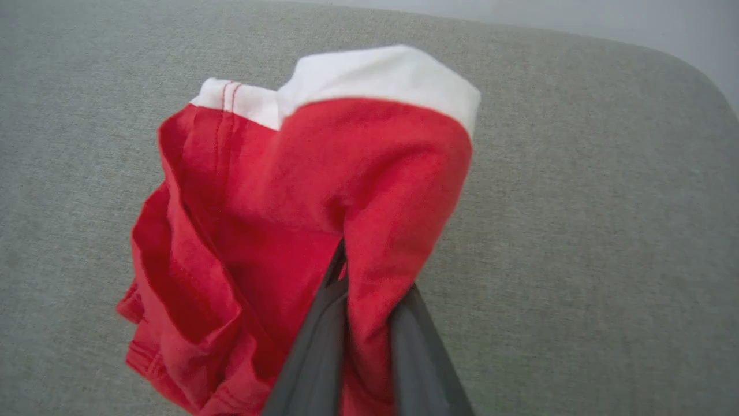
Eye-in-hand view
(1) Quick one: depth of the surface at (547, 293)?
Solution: 0.154m or so.
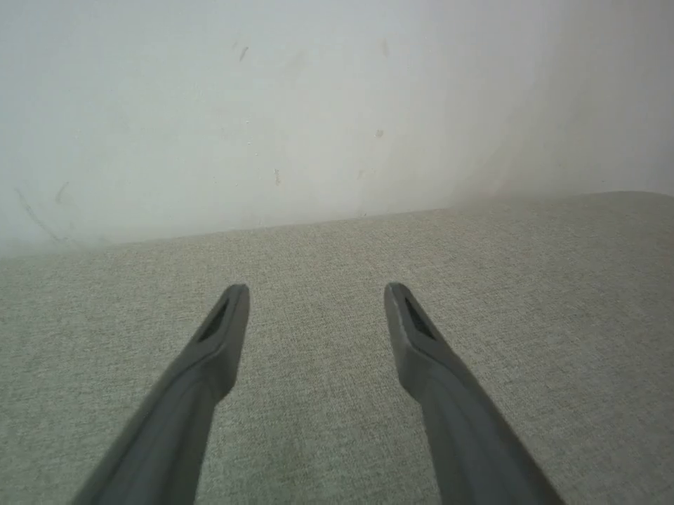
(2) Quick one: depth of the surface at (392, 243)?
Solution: 0.277m or so.
